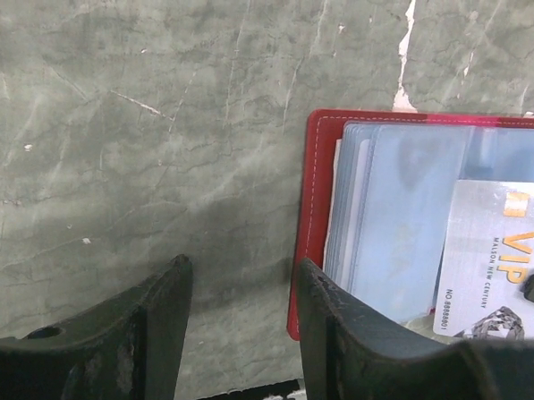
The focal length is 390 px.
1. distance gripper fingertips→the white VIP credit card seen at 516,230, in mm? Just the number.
126
